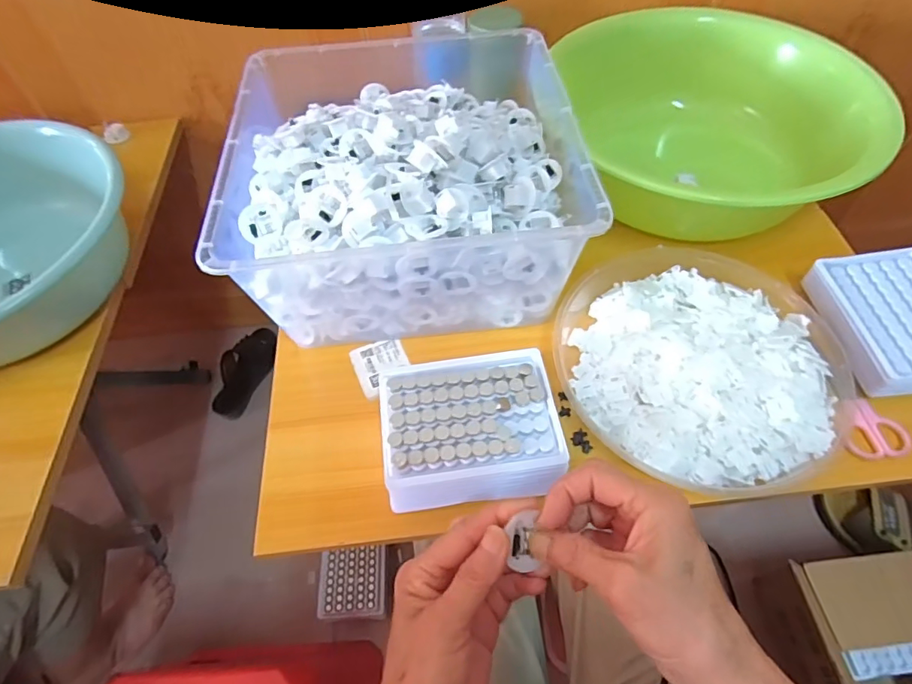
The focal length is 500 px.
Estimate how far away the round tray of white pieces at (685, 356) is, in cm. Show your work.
Endpoints: (557, 373), (852, 373)
Actual size: about 26.2 cm
Size in the image = 852 - 557 = 295 px
Distance from the camera = focal length * actual size / size in the image = 500 * 26.2 / 295 = 44.4 cm
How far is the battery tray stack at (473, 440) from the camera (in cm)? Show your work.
Endpoints: (382, 448), (561, 423)
Actual size: about 14.4 cm
Size in the image = sqrt((561 - 382)^2 + (448 - 423)^2) = 181 px
Distance from the camera = focal length * actual size / size in the image = 500 * 14.4 / 181 = 39.8 cm
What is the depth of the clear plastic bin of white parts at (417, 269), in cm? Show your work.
Endpoints: (205, 217), (614, 217)
Actual size: about 40.8 cm
Size in the image = 614 - 205 = 409 px
Distance from the camera = focal length * actual size / size in the image = 500 * 40.8 / 409 = 49.9 cm
